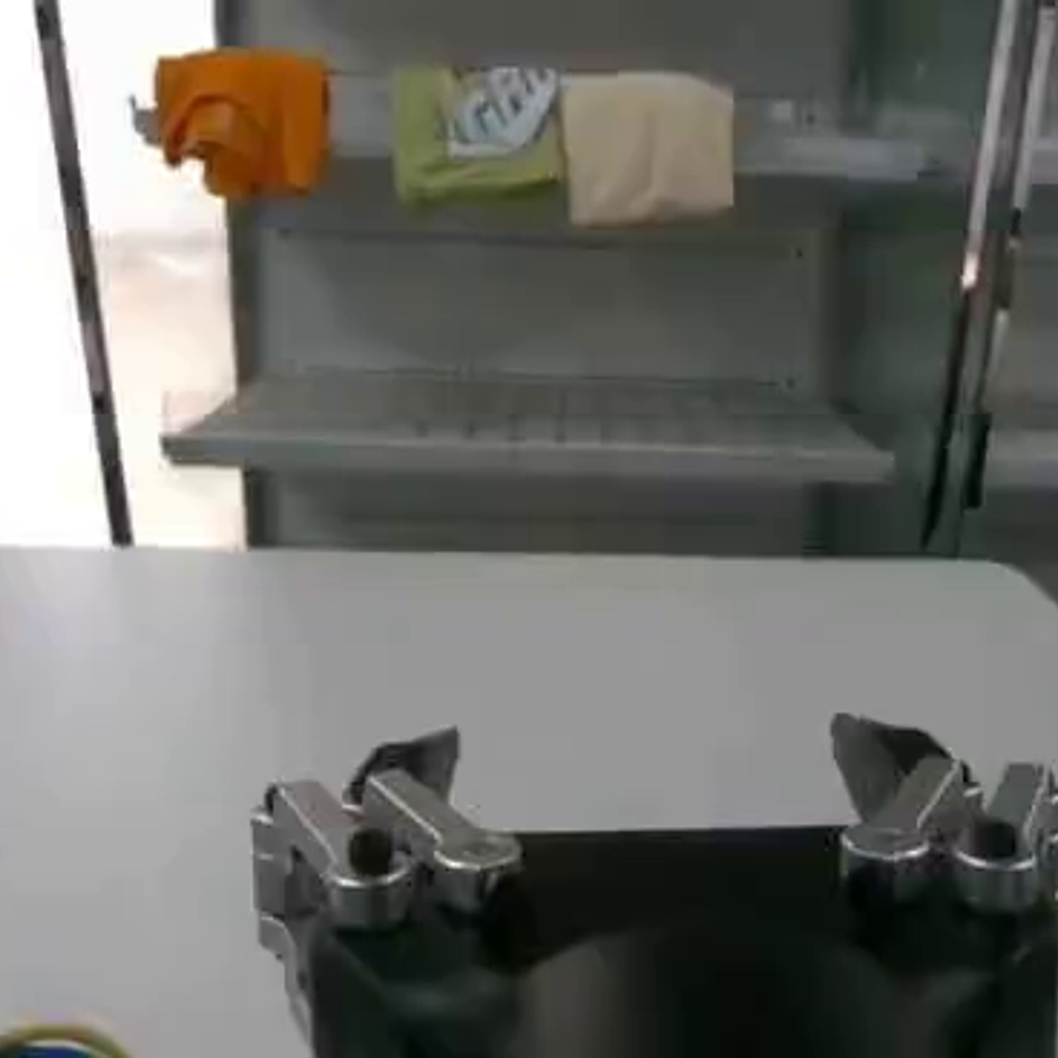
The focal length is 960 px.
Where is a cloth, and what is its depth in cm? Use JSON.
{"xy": [648, 122], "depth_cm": 105.4}
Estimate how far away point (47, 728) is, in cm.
42.5
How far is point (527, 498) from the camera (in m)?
1.541
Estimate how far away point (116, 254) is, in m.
1.627
